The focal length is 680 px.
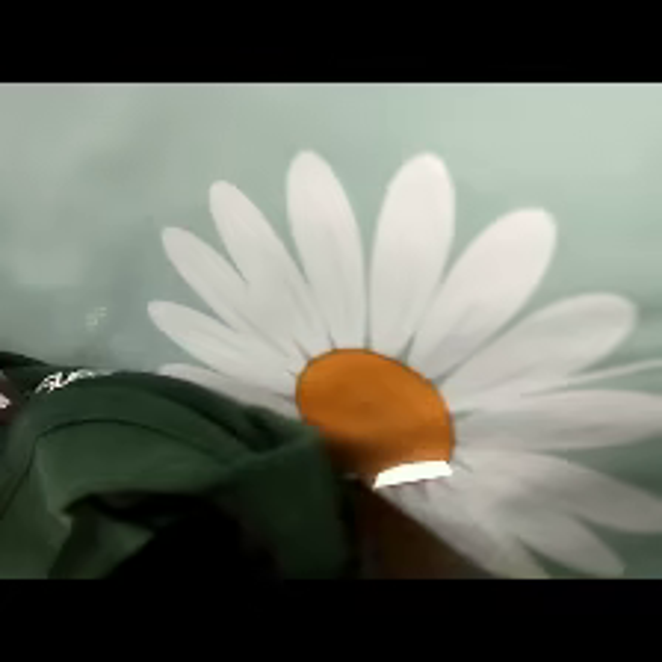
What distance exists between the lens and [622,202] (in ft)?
0.344

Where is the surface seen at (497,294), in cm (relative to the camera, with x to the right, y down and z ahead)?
(3.8, -1.4, 12.4)

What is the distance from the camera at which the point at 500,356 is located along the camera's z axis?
131mm

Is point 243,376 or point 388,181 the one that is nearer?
point 388,181

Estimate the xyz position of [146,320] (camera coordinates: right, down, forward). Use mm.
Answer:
(-36, -13, 175)

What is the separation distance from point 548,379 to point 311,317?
50 mm

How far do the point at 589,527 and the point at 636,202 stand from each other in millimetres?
73

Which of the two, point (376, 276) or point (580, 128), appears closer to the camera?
point (580, 128)

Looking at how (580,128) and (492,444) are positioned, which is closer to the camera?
(580,128)

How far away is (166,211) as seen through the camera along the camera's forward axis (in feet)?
0.492

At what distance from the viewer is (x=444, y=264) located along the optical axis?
12.5 centimetres

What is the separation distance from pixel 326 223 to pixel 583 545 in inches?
3.53

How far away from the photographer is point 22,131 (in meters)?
0.157

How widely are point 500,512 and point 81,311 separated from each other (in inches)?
4.72

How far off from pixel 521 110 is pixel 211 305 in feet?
0.268

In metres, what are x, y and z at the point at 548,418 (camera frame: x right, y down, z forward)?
(0.052, 0.010, 0.134)

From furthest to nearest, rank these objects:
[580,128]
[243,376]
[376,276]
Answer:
[243,376] → [376,276] → [580,128]

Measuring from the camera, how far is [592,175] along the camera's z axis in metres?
0.105

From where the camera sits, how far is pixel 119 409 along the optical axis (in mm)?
162

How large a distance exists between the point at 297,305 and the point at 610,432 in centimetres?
6.7

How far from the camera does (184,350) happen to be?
0.174m

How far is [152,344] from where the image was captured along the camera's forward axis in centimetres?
17.9

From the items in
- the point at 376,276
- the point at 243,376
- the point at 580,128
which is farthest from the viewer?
the point at 243,376
